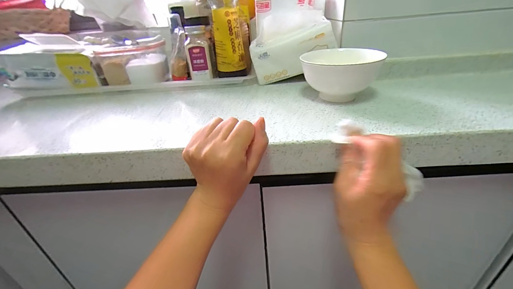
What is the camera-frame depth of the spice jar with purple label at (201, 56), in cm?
50.4
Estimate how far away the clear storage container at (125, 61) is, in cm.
53.1
